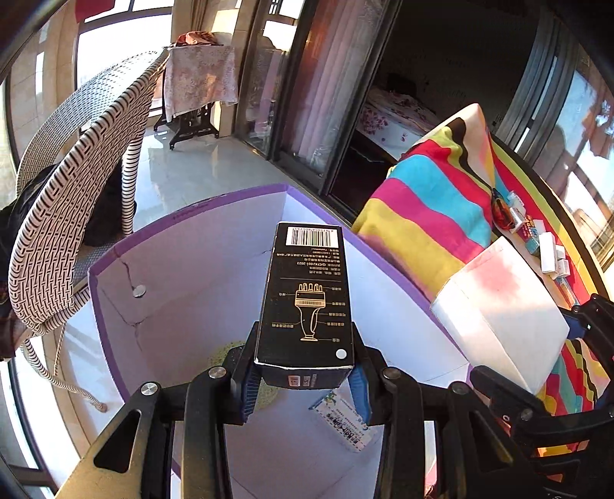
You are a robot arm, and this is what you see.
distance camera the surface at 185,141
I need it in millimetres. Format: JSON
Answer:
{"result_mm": 1420}
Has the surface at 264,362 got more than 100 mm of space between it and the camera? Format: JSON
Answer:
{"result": false}
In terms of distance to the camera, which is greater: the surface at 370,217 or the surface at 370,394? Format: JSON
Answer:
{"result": "surface at 370,217"}
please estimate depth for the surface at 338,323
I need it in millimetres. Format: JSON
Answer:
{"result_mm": 92}
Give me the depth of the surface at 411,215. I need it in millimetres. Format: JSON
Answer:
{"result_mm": 201}
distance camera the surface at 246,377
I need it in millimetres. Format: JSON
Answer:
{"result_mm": 75}
